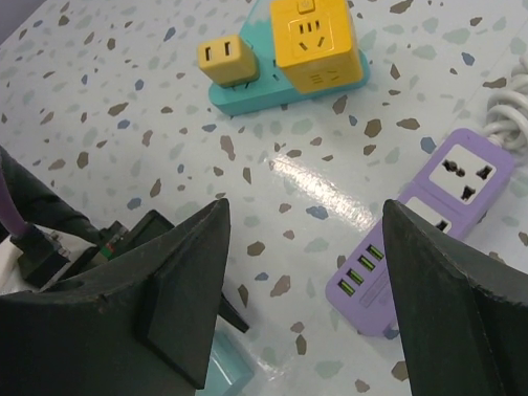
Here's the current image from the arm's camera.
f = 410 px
Measured horizontally, which is nearer the right border of the photo: the yellow cube socket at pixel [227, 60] or the purple power strip?
[A] the yellow cube socket
[B] the purple power strip
[B]
Would the purple power strip be cut away before the middle if you cropped the photo bit by bit from its left side?
[A] no
[B] yes
[A]
